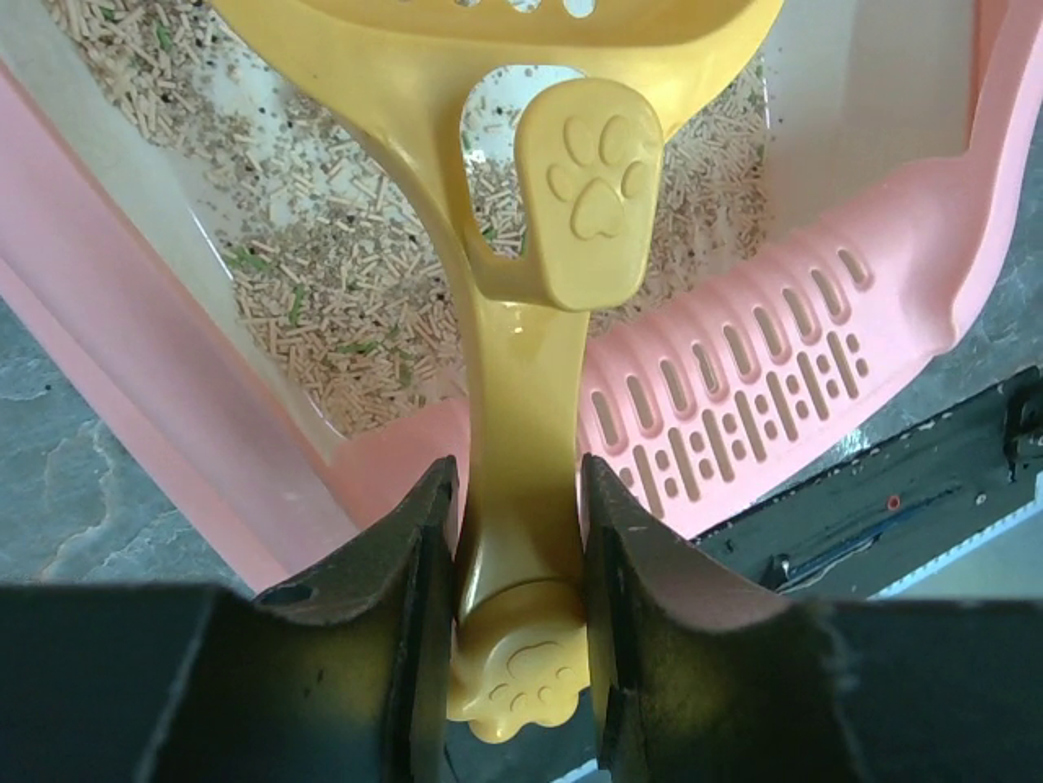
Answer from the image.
Whats the length of the paw-print handle seen at <589, 147>
Roughly is fine. Tell me briefly. -> I'd guess 31 millimetres.
Is the width of the paw-print handle seen at <589, 147> above 8.4 millimetres? -> yes
Please compute the straight-line distance between the paw-print handle seen at <589, 147> and the yellow slotted scoop seen at <396, 66>. Roughly is fine. Tell me briefly. -> Around 29 millimetres, point to point.
The paw-print handle seen at <589, 147> is how far from the camera? Roughly is fine. Tell me briefly. -> About 86 millimetres.
